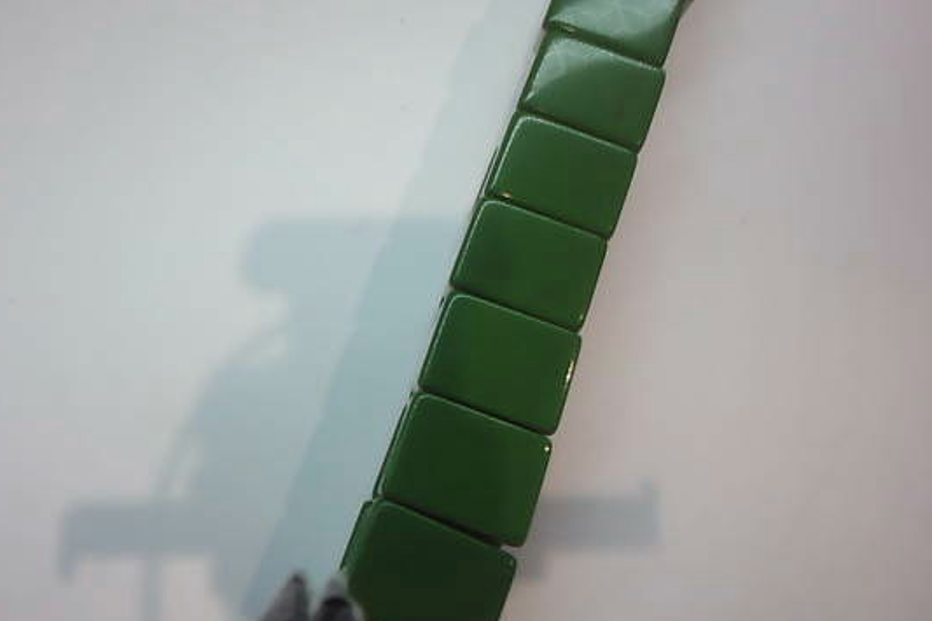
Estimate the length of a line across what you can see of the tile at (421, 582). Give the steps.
Actual span: about 4.6 cm
Edges: (347, 550), (499, 616)
Span in the image = sqrt((499 - 347)^2 + (616 - 550)^2) = 166 px
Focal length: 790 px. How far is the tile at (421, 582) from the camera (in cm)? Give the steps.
Distance = focal length * actual span / span in the image = 790 * 4.6 / 166 = 21.9 cm
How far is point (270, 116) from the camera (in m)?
0.306
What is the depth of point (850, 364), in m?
0.293
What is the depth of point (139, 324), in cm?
28.0
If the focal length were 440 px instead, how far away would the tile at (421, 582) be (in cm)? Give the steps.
Distance = focal length * actual span / span in the image = 440 * 4.6 / 166 = 12.2 cm
